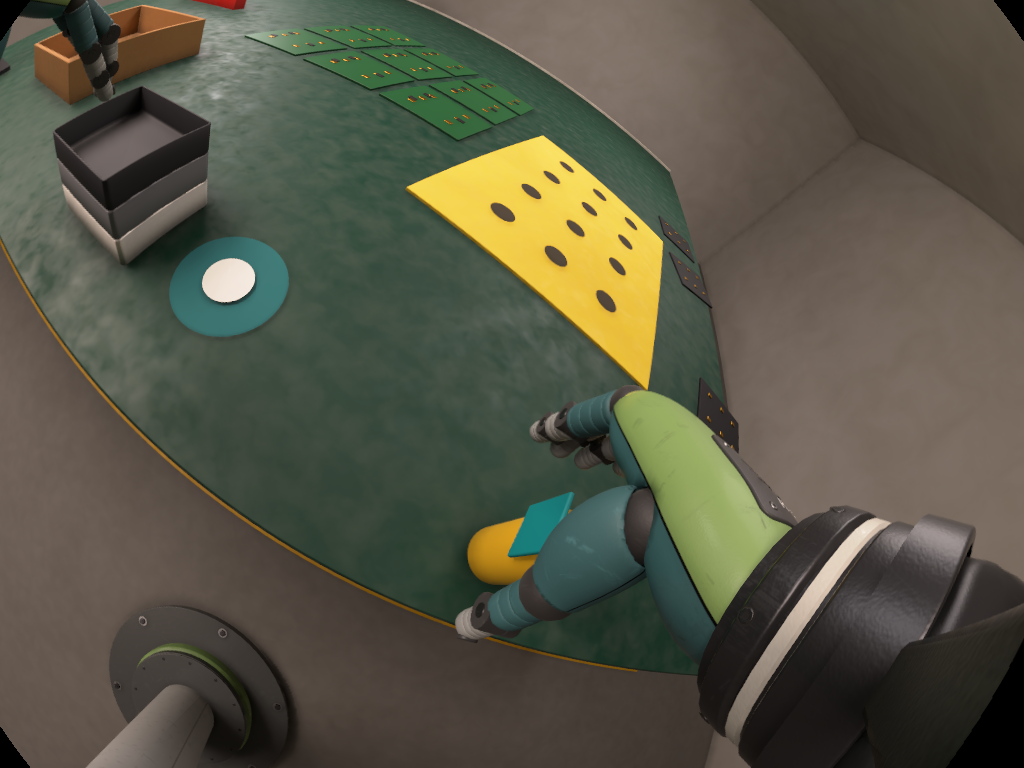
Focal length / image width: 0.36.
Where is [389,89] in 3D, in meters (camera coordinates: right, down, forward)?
(-0.343, -0.823, 0.769)

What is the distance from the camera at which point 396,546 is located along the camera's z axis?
339 mm

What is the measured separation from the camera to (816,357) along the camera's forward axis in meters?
2.201

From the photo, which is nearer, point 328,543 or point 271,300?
point 328,543

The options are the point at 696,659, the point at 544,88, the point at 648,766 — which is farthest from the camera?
the point at 544,88

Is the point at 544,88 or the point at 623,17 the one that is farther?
the point at 623,17

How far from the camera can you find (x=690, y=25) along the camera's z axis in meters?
2.303

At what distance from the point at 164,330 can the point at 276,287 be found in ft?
0.496

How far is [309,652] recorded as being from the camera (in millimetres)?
734

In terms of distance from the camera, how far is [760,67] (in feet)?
7.698

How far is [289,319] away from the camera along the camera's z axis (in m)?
0.378

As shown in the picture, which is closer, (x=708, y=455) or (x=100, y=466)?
(x=708, y=455)

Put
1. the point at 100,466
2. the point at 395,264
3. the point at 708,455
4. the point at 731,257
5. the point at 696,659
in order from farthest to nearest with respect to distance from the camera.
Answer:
the point at 731,257 > the point at 100,466 > the point at 395,264 > the point at 708,455 > the point at 696,659

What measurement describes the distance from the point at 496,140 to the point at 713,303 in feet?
12.319

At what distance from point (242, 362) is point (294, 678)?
95.5cm

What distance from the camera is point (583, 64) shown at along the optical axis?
304.9cm

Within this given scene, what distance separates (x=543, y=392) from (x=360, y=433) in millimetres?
277

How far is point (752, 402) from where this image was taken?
2622 mm

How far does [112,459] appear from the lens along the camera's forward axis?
2.006ft

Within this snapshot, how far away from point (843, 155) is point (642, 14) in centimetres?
285.1

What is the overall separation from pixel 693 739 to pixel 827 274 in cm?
365.0

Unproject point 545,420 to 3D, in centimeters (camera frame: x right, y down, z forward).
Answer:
(1.8, 2.0, 20.3)

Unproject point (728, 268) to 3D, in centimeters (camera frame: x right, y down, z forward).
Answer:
(264.6, -141.2, 385.7)
